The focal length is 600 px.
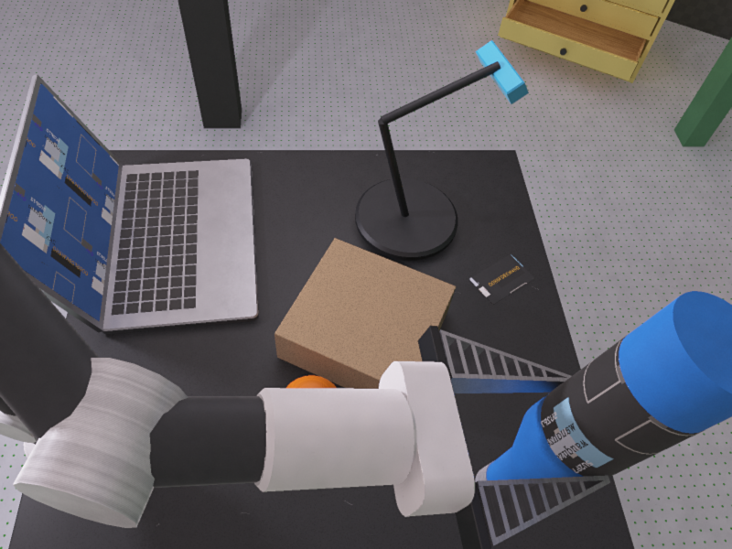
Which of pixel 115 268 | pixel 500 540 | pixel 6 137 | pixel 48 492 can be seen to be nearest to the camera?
pixel 48 492

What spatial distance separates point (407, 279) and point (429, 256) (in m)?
0.111

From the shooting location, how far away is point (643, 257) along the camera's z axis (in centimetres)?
201.4

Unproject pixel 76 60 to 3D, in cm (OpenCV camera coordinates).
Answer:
(-115.8, -85.4, 241.2)

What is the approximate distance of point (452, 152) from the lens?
1.058 metres

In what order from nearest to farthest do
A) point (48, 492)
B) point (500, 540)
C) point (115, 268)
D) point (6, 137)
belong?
1. point (48, 492)
2. point (500, 540)
3. point (115, 268)
4. point (6, 137)

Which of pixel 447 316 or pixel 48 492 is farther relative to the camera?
pixel 447 316

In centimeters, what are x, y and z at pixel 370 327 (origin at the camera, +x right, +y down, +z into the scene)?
(0.5, 6.7, 76.9)

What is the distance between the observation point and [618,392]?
0.314m

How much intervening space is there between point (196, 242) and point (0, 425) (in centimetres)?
37.4

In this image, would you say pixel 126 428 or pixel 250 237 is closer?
pixel 126 428

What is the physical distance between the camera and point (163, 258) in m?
0.873

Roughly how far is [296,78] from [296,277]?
5.756 feet

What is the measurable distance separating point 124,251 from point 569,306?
4.640ft

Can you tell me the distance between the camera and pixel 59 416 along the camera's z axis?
263 mm

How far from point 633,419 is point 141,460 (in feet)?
0.791

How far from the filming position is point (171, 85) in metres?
2.362

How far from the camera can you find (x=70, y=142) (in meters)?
0.852

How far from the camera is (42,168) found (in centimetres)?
77.5

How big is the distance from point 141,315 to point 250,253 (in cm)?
17.4

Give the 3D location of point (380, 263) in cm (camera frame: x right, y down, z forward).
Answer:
(1.9, -1.4, 82.8)

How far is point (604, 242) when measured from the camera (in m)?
2.039

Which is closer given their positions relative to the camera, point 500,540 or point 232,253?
point 500,540
